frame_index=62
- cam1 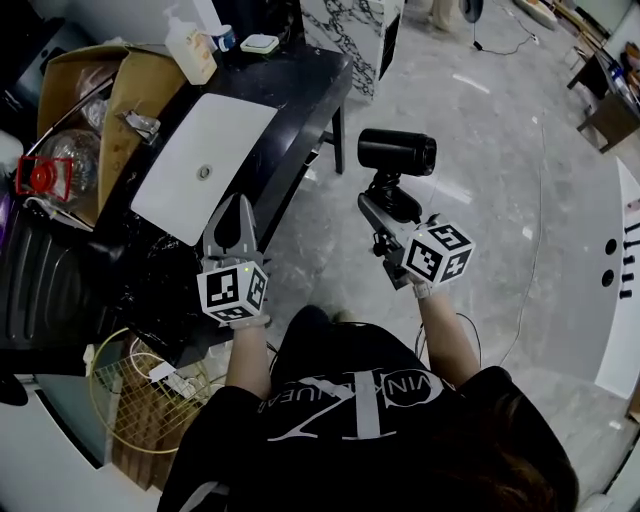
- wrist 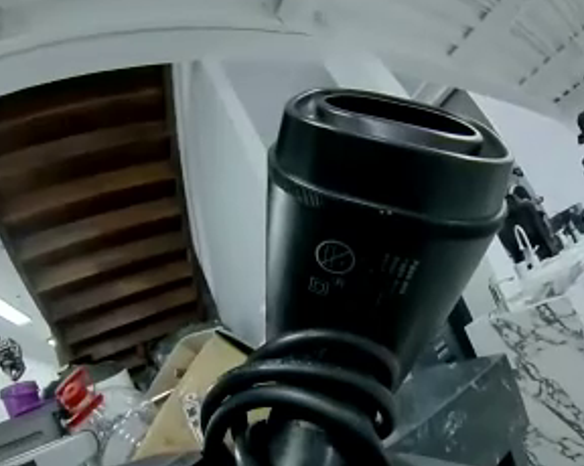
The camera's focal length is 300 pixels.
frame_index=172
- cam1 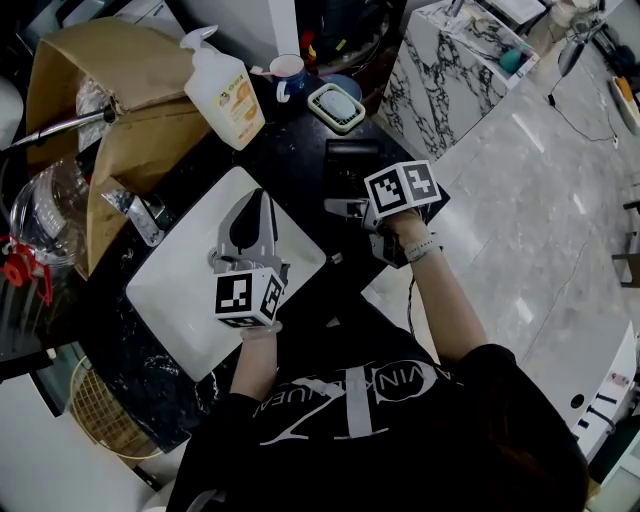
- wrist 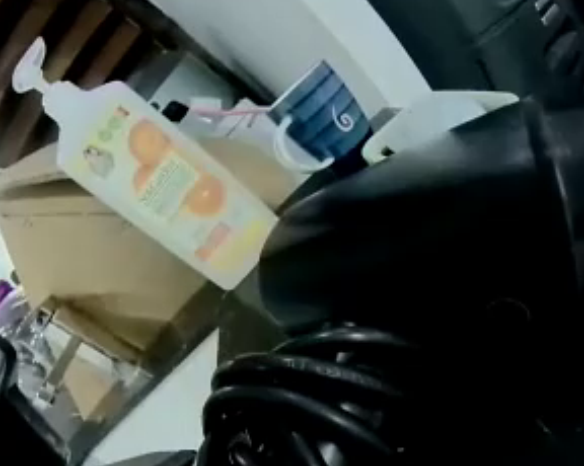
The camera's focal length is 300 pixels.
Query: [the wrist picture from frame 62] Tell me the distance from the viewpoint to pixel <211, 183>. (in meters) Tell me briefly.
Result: Depth: 2.010 m.
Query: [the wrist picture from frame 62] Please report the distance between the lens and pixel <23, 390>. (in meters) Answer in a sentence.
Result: The camera is 0.858 m from pixel <23, 390>.
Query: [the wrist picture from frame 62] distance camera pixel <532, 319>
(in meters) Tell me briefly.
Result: Somewhere near 0.864 m.
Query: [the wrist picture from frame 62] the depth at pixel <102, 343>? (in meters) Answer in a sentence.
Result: It's 2.234 m away.
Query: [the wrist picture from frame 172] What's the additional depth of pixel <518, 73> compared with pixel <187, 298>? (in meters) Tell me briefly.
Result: Around 0.200 m, I think.
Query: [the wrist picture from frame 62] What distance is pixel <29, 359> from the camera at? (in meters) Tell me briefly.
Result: Roughly 2.880 m.
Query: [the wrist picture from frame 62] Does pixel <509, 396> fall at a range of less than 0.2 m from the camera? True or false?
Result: false
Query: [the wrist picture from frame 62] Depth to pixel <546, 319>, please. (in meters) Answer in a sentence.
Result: I'd say 0.818 m.
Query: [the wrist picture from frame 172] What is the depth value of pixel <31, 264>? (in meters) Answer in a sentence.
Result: I'd say 0.338 m.
